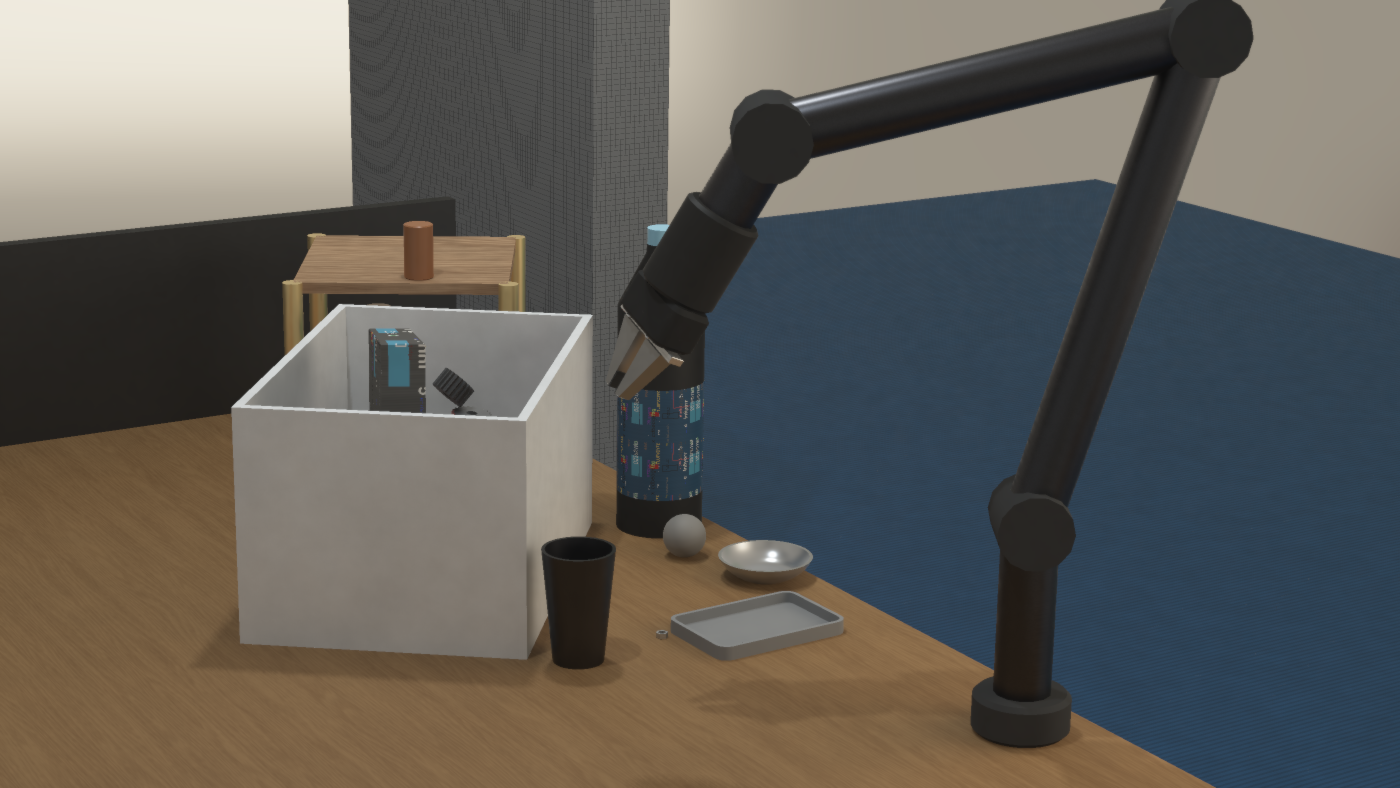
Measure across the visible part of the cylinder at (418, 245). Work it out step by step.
Actual size ~ 6.1 cm
Edges: (418, 221), (419, 280)
Apparent size = sqrt((419 - 418)**2 + (280 - 221)**2) = 59 px
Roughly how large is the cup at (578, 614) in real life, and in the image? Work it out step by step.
Actual size ~ 11.8 cm
Edges: (578, 536), (578, 669)
Apparent size = 669 - 536 = 133 px
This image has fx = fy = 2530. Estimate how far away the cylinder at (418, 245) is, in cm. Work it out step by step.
Depth = focal length * actual size / apparent size = 2530 * 6.1 / 59 = 261.6 cm
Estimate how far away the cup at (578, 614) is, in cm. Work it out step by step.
Depth = focal length * actual size / apparent size = 2530 * 11.8 / 133 = 224.5 cm
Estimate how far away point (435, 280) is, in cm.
261.9
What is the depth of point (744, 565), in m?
2.47
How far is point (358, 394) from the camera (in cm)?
258.3
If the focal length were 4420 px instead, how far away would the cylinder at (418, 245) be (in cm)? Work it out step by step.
Depth = focal length * actual size / apparent size = 4420 * 6.1 / 59 = 457.0 cm
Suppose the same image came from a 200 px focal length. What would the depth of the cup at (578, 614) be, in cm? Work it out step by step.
Depth = focal length * actual size / apparent size = 200 * 11.8 / 133 = 17.7 cm
